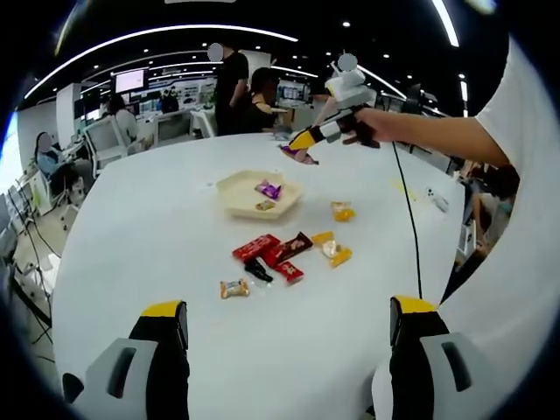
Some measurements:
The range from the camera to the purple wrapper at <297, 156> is 0.34 m.
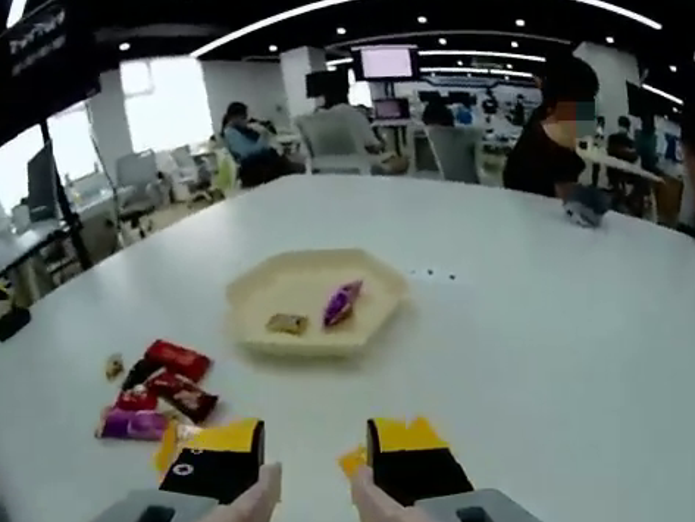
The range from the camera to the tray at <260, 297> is 0.39 m.
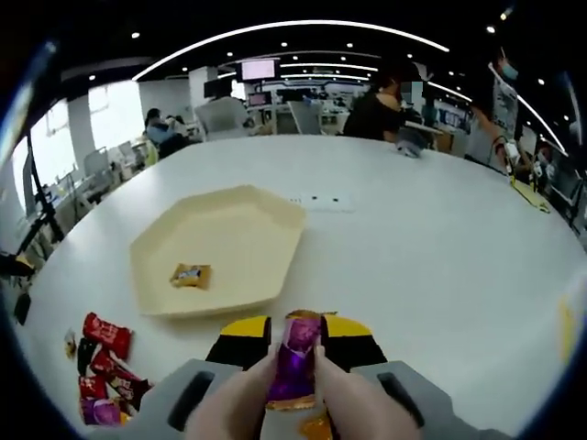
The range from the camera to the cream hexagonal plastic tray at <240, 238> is 0.22 m.
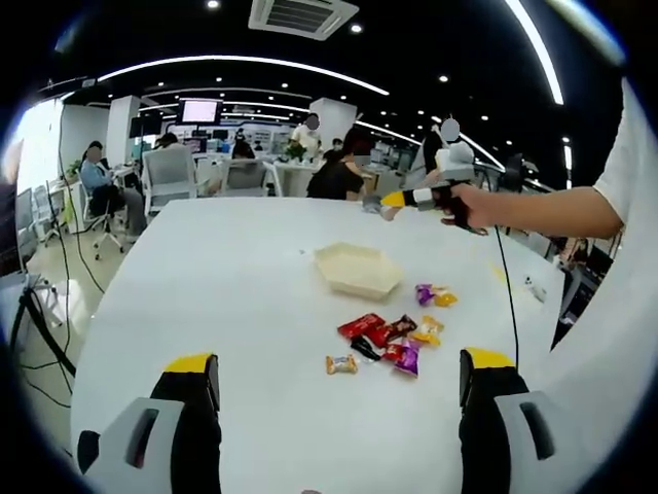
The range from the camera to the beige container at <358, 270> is 0.52 m.
